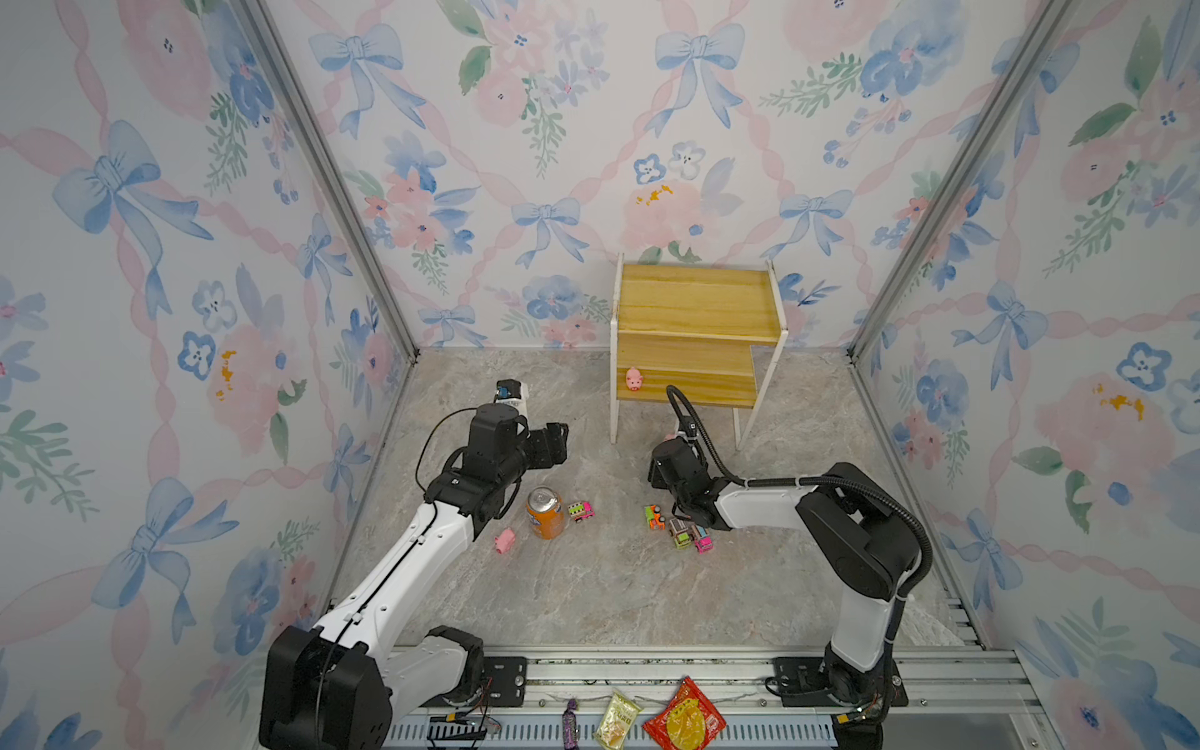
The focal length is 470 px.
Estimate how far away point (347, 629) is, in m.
0.422
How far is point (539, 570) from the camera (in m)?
0.874
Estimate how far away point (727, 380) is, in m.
0.966
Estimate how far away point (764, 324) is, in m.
0.831
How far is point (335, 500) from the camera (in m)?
0.937
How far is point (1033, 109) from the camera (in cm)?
75.7
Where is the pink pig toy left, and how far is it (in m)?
(507, 538), 0.891 m
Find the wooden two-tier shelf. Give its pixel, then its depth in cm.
(687, 334), 79.8 cm
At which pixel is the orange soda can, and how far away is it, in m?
(544, 510), 0.834 m
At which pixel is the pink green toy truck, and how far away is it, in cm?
(582, 510), 91.8 cm
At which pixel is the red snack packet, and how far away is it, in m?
(689, 710), 0.718 m
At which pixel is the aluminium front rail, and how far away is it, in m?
(764, 701), 0.741 m
